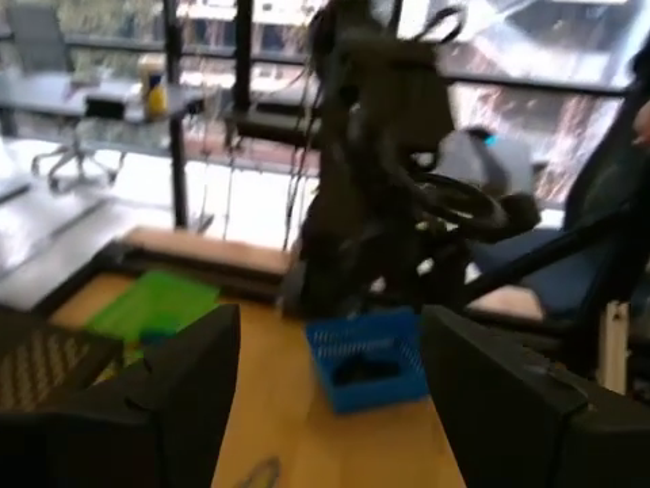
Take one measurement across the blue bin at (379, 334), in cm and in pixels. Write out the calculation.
Physical size ≈ 11.7 cm
Edge pixels: (361, 316), (374, 406)
Apparent size = sqrt((374 - 361)^2 + (406 - 316)^2) = 91 px
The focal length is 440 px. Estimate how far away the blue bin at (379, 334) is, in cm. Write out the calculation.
Depth = focal length * physical size / apparent size = 440 * 11.7 / 91 = 56.6 cm
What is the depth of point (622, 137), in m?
1.431
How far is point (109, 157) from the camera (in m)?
3.410
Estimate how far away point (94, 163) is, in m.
3.302
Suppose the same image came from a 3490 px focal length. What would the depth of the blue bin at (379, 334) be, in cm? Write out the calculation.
Depth = focal length * physical size / apparent size = 3490 * 11.7 / 91 = 448.7 cm
